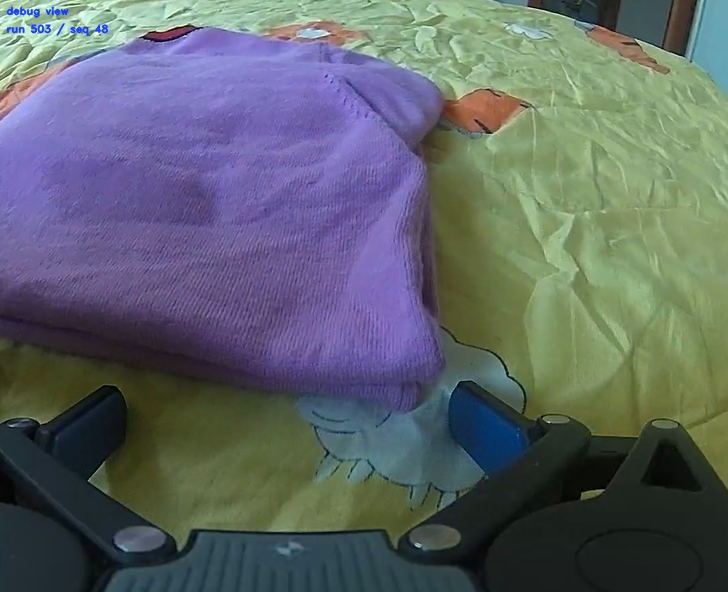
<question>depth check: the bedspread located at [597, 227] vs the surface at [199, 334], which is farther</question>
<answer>From the camera's viewpoint, the farther of the bedspread located at [597, 227] and the surface at [199, 334] is the bedspread located at [597, 227].</answer>
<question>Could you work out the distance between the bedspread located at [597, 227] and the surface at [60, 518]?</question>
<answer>The real-world distance between the bedspread located at [597, 227] and the surface at [60, 518] is approximately 22.9 cm.</answer>
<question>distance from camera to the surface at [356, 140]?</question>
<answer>From where the picture was taken, the surface at [356, 140] is about 19.4 cm away.</answer>
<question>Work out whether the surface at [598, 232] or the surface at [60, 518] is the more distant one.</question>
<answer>Checking the surface at [598, 232] against the surface at [60, 518], the farther from the camera turns out to be the surface at [598, 232].</answer>
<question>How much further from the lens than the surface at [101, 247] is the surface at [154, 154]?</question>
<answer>The surface at [154, 154] sits deeper in the scene than the surface at [101, 247], by 3.6 cm.</answer>
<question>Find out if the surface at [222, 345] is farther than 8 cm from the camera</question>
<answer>yep</answer>
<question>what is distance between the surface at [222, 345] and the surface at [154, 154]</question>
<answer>The surface at [222, 345] and the surface at [154, 154] are 10.0 cm apart.</answer>
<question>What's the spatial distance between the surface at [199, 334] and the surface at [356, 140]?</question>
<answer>Going straight from the surface at [199, 334] to the surface at [356, 140] covers 10.5 cm.</answer>
